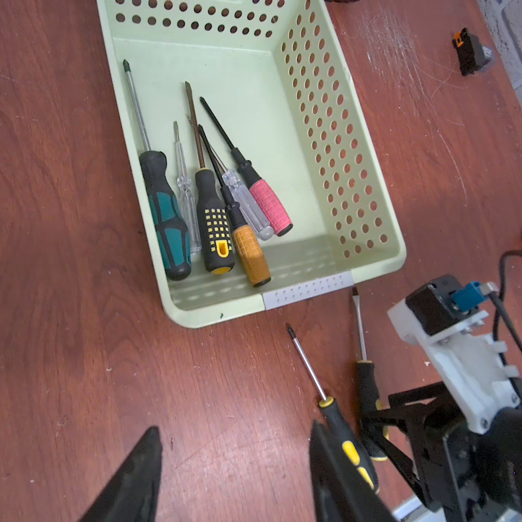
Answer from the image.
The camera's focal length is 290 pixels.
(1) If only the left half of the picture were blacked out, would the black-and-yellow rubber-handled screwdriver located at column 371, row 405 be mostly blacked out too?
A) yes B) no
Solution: B
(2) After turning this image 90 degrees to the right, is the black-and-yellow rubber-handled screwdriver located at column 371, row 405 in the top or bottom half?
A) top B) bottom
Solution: B
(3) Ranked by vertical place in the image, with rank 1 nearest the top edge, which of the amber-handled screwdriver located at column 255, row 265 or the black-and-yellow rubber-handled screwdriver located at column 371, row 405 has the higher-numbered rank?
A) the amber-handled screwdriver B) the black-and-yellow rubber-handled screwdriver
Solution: B
